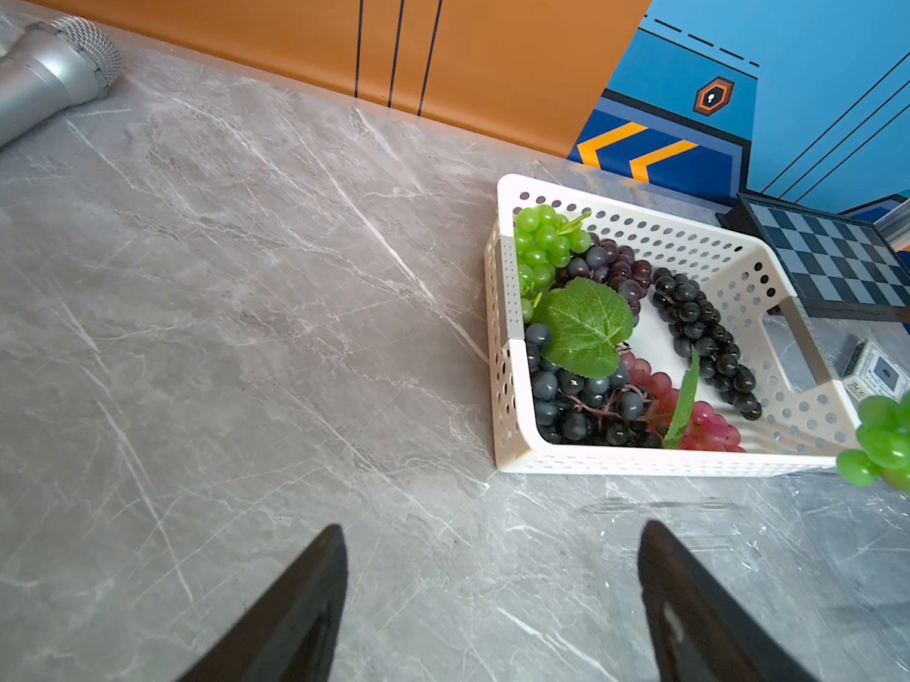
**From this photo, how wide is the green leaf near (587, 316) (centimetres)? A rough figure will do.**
My estimate is 7cm.

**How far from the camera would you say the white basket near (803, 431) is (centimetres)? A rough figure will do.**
Looks like 35cm.

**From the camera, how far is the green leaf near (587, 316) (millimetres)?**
It's 297mm away.

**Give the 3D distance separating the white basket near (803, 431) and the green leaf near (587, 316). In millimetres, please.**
It's about 226mm.

